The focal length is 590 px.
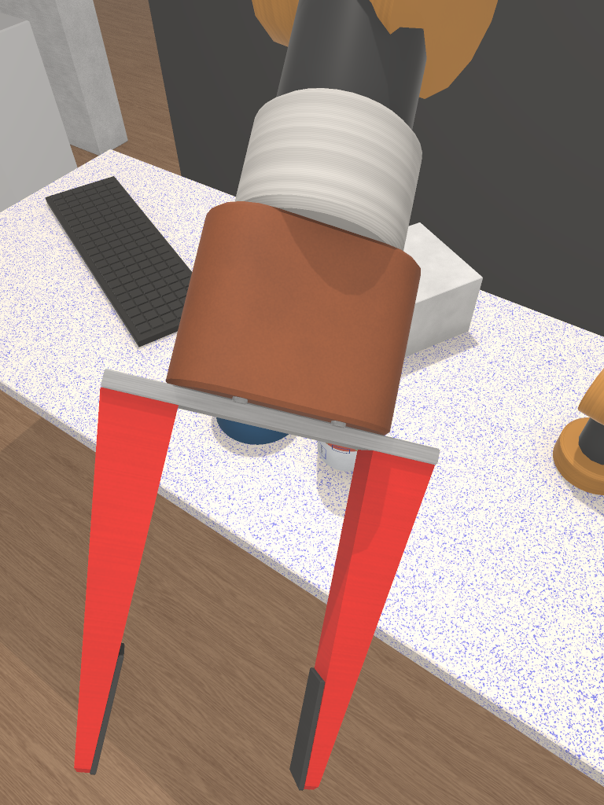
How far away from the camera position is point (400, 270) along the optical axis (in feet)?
0.66

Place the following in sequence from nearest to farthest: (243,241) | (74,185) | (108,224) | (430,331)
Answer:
1. (243,241)
2. (430,331)
3. (108,224)
4. (74,185)

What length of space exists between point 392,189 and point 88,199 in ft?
3.21

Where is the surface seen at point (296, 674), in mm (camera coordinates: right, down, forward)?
(-11, 514, 1118)

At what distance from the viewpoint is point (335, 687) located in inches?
7.99

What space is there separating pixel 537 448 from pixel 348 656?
1.869 feet

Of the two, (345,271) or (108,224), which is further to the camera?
(108,224)

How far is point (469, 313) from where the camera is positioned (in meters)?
0.81

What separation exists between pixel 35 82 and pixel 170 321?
4.577 feet

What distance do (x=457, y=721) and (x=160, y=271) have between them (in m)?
0.93

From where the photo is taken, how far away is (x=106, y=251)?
0.94m

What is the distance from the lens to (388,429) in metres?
0.20

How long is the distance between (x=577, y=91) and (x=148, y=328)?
0.68 meters

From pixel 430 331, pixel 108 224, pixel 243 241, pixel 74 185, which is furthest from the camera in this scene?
pixel 74 185

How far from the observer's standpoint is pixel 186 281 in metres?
0.89

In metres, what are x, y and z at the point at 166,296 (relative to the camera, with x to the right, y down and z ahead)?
(-0.199, -0.155, 0.870)

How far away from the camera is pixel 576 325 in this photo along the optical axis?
1.05 m

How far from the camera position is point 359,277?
19.7cm

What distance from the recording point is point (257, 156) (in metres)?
0.20

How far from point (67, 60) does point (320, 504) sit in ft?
7.04

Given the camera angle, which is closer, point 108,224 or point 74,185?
point 108,224

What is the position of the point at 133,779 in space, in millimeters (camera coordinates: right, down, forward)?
(-289, 647, 1016)
